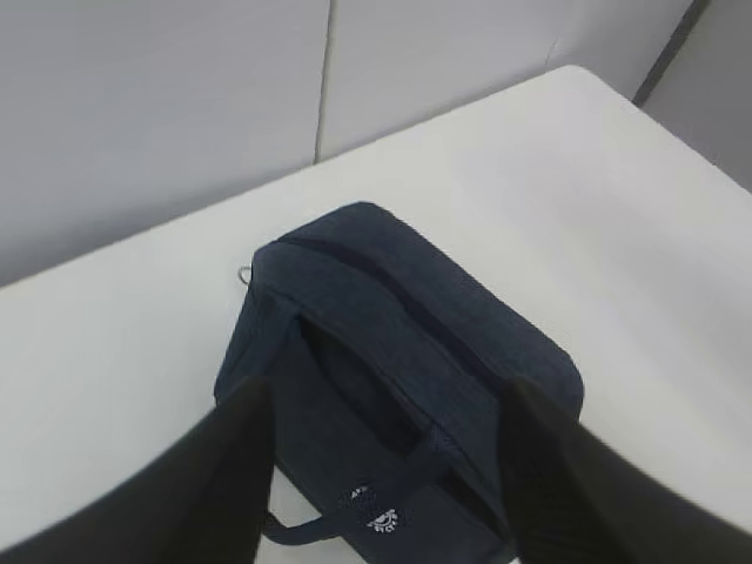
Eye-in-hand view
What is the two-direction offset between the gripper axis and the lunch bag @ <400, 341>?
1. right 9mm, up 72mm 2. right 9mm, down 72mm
2. right 9mm, down 72mm

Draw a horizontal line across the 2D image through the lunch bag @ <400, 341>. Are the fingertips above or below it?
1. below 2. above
1. below

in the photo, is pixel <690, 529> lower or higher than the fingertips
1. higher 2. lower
2. lower

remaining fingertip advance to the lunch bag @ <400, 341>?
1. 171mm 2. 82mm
1. 171mm

